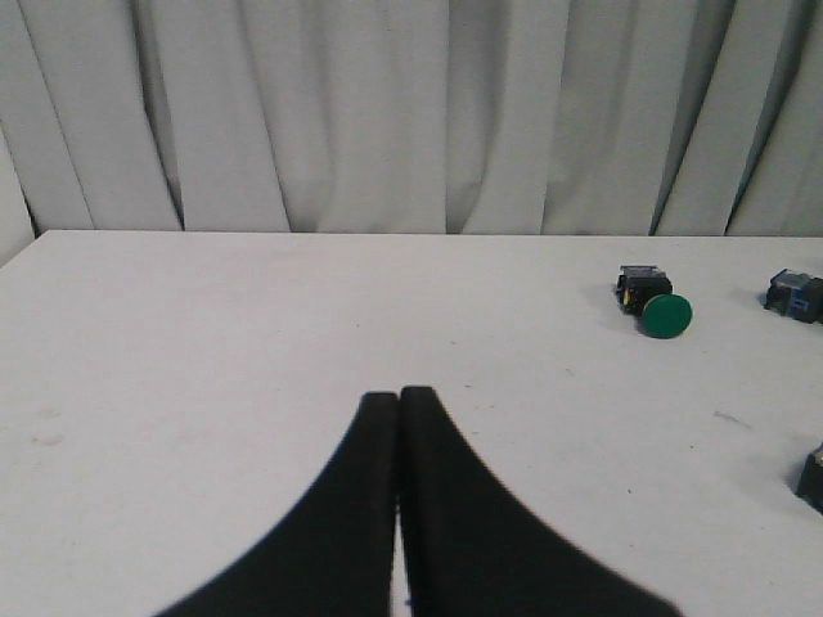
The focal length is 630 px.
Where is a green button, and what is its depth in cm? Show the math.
Position in the image: (666, 314)
Edges: (642, 316), (691, 316)
Size in pixels = 691 - 642 = 49 px
Actual size ≈ 3.8 cm
Depth = focal length × actual size / size in pixels = 630 × 3.8 / 49 = 48.9 cm
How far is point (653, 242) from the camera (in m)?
0.685
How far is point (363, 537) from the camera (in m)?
0.071
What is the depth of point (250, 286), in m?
0.589
